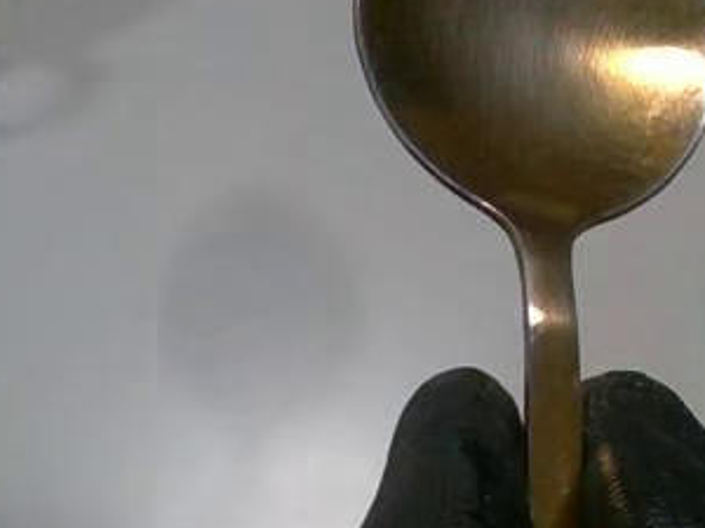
### Is the golden spoon at x=539, y=29 nearer to the point the photo was taken from than the spot at x=31, y=515? Write 1 for yes and 0 for no.
1

### depth from camera for the spot at x=88, y=179
Give it in cm.
27.0

### Find which of the spot at x=426, y=498 and the spot at x=123, y=336 lies farther from the camera.
spot at x=123, y=336

### Compared with the spot at x=149, y=299, is the spot at x=541, y=411 farther from the camera? Write 1 for yes and 0 for no.
0

### 10 centimetres — is the spot at x=341, y=256 closer than that to the camera? Write 1 for yes and 0 for no.
0

### dist the spot at x=541, y=411 to the spot at x=149, y=299 in cm?
15.5

